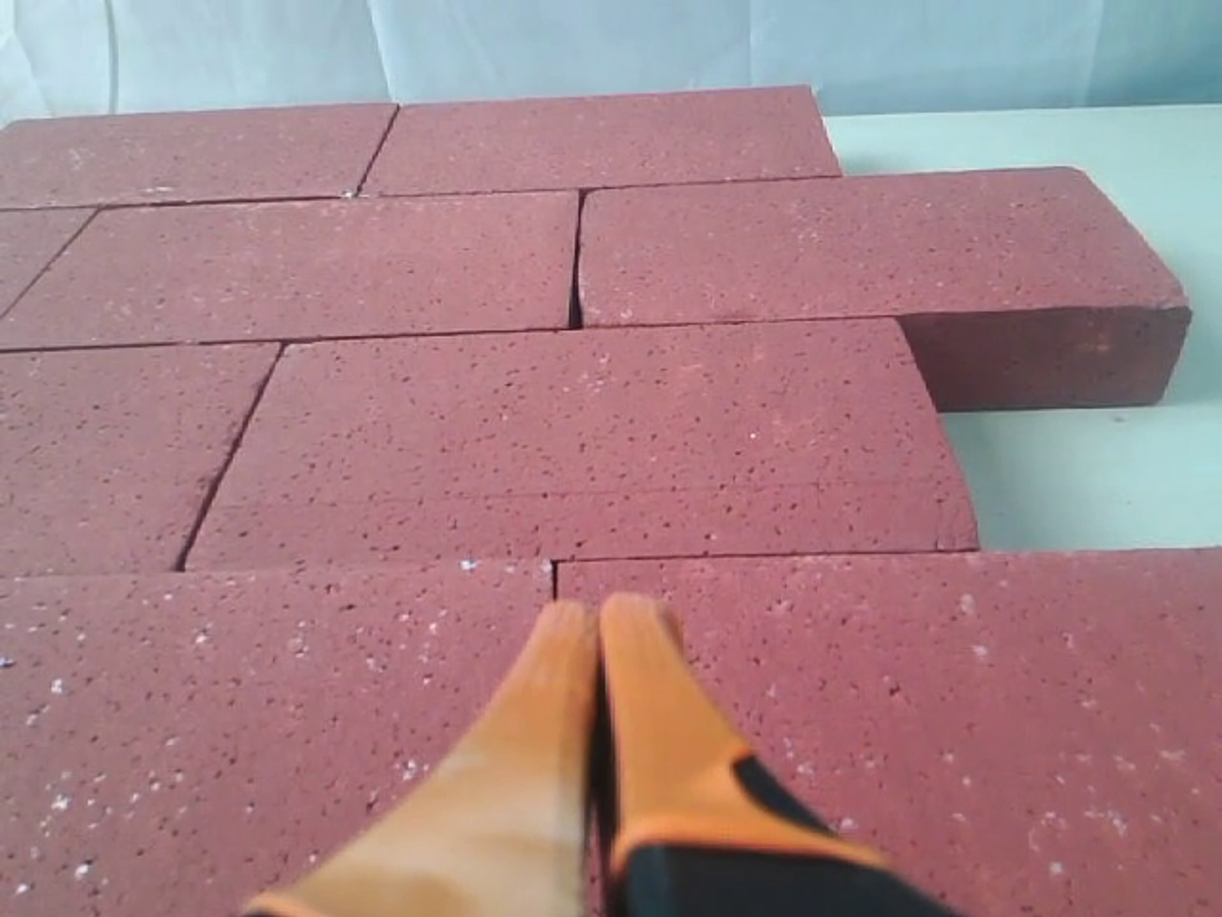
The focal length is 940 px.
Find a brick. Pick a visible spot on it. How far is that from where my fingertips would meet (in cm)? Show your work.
Where the fingertips would meet: pixel (604, 667), depth: about 12.0 cm
Brick: pixel (1033, 300), depth: about 36.3 cm
Ahead = object depth - fingertip depth = 36.3 - 12.0 = 24.3 cm
Right of the fingertips: about 16.3 cm
Down from the fingertips: about -7.7 cm
Distance = sqrt(ahead^2 + right^2 + down^2) = sqrt(24.3^2 + 16.3^2 + (-7.7)^2) = 30.3 cm
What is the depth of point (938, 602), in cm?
25.8
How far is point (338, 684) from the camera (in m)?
0.247
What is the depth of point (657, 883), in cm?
6.2
